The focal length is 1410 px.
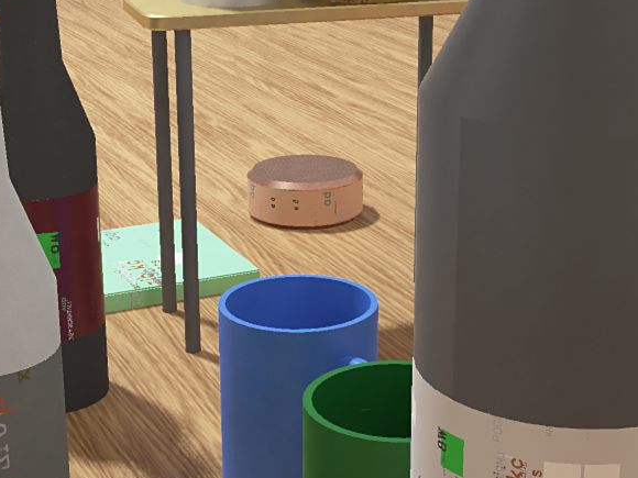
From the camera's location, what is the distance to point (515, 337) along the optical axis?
35.4 cm

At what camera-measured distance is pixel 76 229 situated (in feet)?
2.287

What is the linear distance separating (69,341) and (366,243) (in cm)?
31.3

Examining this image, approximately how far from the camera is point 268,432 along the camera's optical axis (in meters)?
0.588

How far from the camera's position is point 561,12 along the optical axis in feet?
1.109

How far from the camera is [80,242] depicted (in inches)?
27.60

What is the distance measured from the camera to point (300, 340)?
0.572 m

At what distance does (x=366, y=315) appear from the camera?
588 mm

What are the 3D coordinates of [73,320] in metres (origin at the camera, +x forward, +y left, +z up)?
(0.709, 0.124, -0.041)

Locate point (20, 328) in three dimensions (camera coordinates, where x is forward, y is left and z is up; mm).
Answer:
(486, 103, -31)

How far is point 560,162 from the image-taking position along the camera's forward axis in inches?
13.21

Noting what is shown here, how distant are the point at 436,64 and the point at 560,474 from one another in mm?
111

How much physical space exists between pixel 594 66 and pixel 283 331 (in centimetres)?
26.3

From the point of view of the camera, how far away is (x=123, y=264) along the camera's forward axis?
0.902 meters

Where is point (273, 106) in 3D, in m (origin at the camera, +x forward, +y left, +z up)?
(1.372, 0.045, 0.130)
